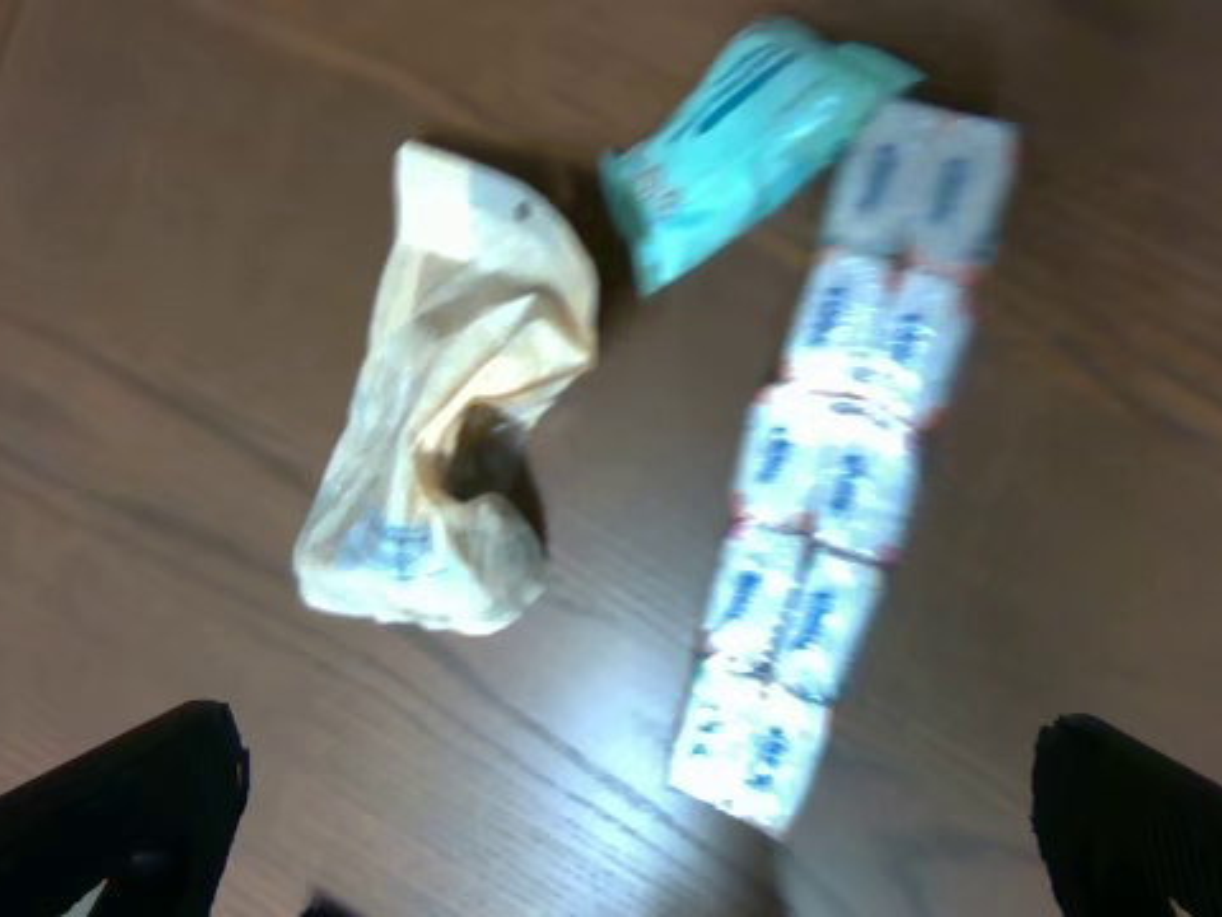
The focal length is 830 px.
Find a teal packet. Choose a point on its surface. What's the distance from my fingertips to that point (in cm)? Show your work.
Where the fingertips would meet: pixel (628, 751), depth ≈ 9.5 cm
Teal packet: pixel (793, 90), depth ≈ 32.2 cm
Ahead = object depth - fingertip depth = 32.2 - 9.5 = 22.7 cm
Right of the fingertips ≈ 6.2 cm
Down from the fingertips ≈ -17.8 cm
Straight-line distance = sqrt(ahead^2 + right^2 + down^2) = sqrt(22.7^2 + 6.2^2 + (-17.8)^2) = 29.5 cm
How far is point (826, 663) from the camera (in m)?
0.306
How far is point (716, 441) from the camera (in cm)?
37.9
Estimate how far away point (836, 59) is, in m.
0.322
